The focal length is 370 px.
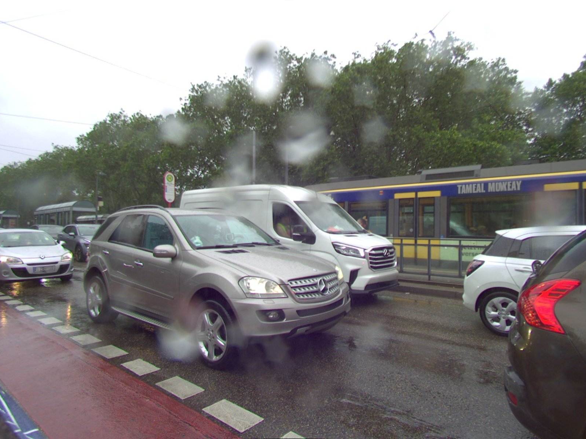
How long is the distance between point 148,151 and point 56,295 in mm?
47977

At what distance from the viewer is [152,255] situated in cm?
456

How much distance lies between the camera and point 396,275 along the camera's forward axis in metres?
7.10

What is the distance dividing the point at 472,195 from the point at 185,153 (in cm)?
4083

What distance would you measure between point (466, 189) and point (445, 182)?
0.69 meters

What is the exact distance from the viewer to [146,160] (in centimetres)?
5565

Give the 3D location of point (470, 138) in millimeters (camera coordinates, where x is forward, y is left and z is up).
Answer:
(31082, -15107, 6669)

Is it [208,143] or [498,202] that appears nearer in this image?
[498,202]

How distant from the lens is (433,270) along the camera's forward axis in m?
10.4

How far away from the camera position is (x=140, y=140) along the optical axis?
52.3 m

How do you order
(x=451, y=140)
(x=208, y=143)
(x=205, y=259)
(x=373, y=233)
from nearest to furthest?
(x=205, y=259)
(x=373, y=233)
(x=451, y=140)
(x=208, y=143)

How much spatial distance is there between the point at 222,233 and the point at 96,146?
6994 centimetres

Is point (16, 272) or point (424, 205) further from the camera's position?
point (424, 205)

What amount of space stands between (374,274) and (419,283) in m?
2.60

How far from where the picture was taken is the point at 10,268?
882 cm

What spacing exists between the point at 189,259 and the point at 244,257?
0.70m

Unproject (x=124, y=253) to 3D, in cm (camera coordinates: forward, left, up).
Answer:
(519, 240, -47)

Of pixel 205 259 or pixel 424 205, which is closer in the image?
pixel 205 259

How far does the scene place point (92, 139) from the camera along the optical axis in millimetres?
62034

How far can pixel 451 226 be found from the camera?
36.9ft

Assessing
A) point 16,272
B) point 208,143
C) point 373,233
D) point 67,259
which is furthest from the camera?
point 208,143

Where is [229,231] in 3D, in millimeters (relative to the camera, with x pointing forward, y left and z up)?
(6008, 1039, -198)

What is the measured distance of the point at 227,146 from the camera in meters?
45.5
